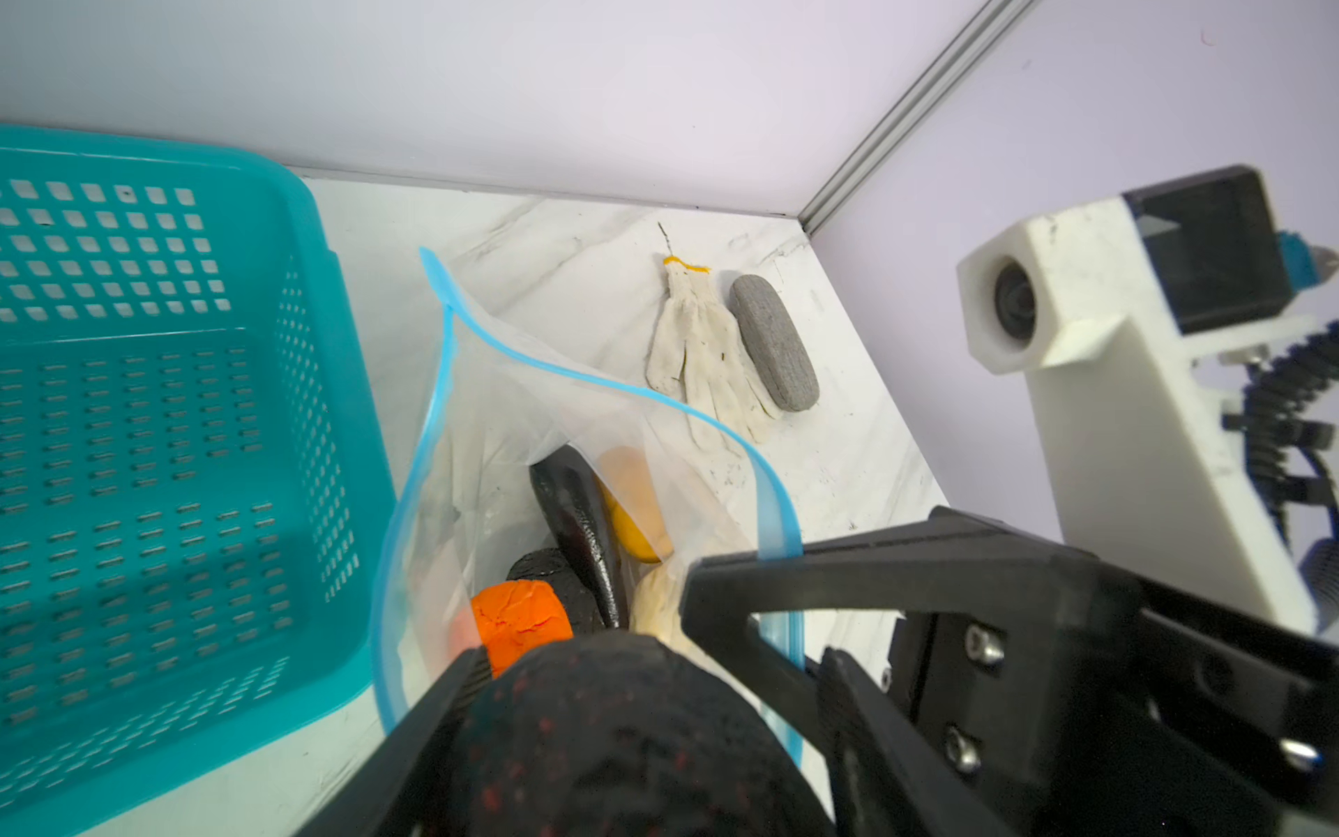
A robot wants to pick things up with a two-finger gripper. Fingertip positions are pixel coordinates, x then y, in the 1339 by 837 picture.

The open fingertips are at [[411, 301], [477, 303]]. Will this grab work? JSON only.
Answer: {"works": true}

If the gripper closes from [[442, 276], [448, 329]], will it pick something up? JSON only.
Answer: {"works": false, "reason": "too_narrow"}

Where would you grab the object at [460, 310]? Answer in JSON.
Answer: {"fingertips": [[416, 299], [470, 299]]}

